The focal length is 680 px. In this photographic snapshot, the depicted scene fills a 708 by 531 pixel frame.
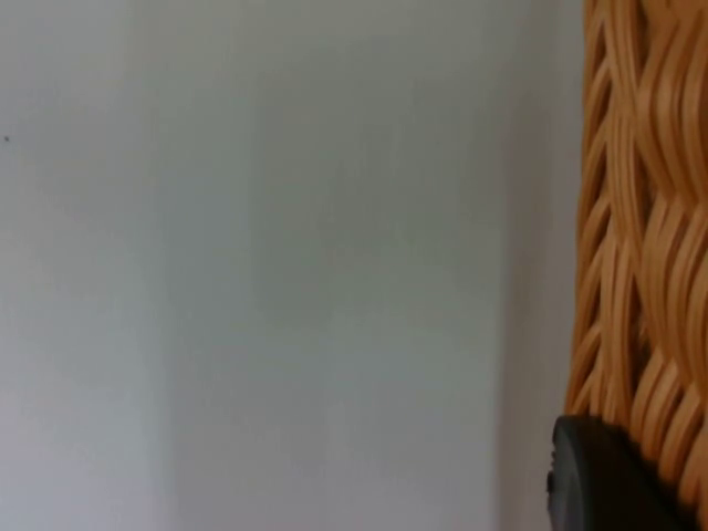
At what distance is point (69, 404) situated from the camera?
0.181 metres

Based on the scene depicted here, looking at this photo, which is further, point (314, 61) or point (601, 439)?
point (314, 61)

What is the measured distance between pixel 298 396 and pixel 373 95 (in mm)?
90

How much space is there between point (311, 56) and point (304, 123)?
0.058ft

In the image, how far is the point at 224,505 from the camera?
0.657ft

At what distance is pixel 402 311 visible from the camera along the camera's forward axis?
20.9 cm

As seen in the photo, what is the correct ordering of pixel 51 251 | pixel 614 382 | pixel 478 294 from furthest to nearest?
1. pixel 478 294
2. pixel 51 251
3. pixel 614 382

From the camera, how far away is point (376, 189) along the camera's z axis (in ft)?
0.653

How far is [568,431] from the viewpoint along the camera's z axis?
13.2 centimetres

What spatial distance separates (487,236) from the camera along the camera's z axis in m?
0.214

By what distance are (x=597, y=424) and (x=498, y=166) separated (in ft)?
0.327

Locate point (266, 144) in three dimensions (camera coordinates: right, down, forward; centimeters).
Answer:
(-2.5, -3.6, 18.6)

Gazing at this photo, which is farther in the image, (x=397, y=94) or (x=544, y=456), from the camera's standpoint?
(x=544, y=456)

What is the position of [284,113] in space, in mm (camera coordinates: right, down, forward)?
(-20, -45, 186)

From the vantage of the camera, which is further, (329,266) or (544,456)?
(544,456)

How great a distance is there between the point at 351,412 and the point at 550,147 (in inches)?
4.10

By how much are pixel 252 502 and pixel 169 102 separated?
117 millimetres

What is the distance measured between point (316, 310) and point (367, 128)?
0.179ft

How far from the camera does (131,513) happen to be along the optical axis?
0.628 ft

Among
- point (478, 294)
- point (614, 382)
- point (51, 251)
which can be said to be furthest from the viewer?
point (478, 294)

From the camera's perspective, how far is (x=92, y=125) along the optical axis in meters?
0.170

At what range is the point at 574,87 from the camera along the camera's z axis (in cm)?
21.4

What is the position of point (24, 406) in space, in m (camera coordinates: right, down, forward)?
(-0.086, 0.033, 0.177)
